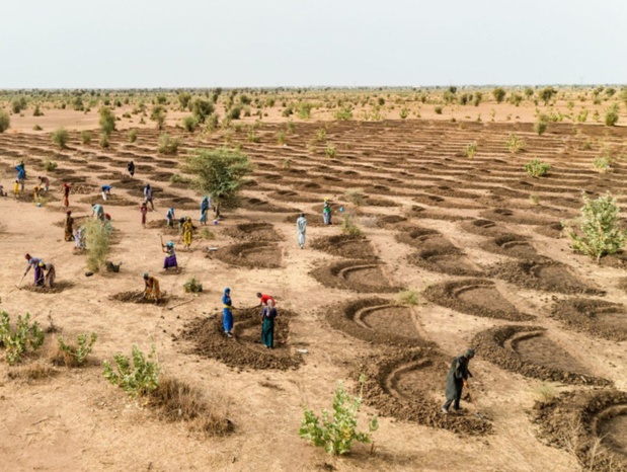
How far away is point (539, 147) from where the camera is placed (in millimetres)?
46656

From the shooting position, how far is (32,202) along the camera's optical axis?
26922 millimetres

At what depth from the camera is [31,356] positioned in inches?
447

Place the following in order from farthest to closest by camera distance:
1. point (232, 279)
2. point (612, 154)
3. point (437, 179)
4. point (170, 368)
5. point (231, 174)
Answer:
point (612, 154) > point (437, 179) > point (231, 174) > point (232, 279) > point (170, 368)

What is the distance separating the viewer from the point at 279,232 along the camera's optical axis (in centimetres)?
2234

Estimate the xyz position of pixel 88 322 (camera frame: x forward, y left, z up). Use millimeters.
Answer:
(13172, 5303, -2042)

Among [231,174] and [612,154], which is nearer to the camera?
[231,174]

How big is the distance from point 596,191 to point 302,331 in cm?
2334

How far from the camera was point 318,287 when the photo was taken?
53.6 feet

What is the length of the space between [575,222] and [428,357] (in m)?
13.8

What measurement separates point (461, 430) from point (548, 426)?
1559 millimetres

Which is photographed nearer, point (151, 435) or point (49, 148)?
point (151, 435)

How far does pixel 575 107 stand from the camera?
250 feet

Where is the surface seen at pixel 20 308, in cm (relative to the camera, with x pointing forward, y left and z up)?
(1387, 727, -180)

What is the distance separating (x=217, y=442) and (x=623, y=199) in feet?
87.5

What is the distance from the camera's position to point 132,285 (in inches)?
623

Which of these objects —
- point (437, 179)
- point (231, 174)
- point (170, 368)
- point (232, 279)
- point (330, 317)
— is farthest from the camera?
point (437, 179)

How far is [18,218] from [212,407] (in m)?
18.2

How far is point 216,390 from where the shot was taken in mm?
10375

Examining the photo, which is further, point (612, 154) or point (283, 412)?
point (612, 154)

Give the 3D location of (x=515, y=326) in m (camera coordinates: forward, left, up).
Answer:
(13.85, -5.00, -2.25)

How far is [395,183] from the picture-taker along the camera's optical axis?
32.6m

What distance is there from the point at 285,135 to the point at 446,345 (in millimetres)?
42189
